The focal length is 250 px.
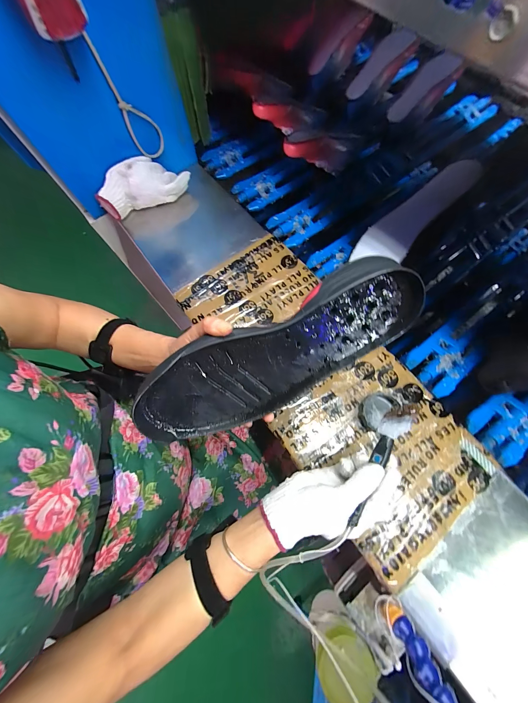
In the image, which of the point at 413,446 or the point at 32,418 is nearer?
the point at 32,418

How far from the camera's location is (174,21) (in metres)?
0.425

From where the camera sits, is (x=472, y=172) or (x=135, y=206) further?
(x=135, y=206)

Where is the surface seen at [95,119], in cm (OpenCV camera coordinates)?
(-29.2, -40.4, 43.7)

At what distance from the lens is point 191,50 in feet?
1.534

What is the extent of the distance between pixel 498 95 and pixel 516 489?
1007 mm

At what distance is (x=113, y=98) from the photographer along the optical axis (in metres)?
0.430

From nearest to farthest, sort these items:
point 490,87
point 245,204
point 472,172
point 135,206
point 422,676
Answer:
point 422,676 → point 472,172 → point 135,206 → point 245,204 → point 490,87

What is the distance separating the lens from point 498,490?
36.6cm

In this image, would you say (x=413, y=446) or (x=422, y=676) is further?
(x=413, y=446)

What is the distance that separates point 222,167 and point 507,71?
70.7cm

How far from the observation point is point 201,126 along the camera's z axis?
60.8 centimetres

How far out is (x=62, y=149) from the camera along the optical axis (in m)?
0.445

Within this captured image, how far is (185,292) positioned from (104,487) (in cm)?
33.2

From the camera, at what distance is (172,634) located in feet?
0.849

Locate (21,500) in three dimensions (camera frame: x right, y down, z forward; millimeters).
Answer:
(-166, 103, 173)

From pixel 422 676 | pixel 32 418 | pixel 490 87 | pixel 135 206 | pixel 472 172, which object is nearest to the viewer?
pixel 32 418

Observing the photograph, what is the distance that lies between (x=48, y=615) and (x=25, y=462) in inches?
4.29

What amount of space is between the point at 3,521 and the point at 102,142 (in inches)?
23.45

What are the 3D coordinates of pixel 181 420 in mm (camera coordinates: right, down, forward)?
(-91, 76, 277)

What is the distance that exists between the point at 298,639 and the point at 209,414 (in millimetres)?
1094

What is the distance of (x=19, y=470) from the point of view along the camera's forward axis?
0.174 metres

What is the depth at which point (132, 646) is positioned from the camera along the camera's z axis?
0.249 m
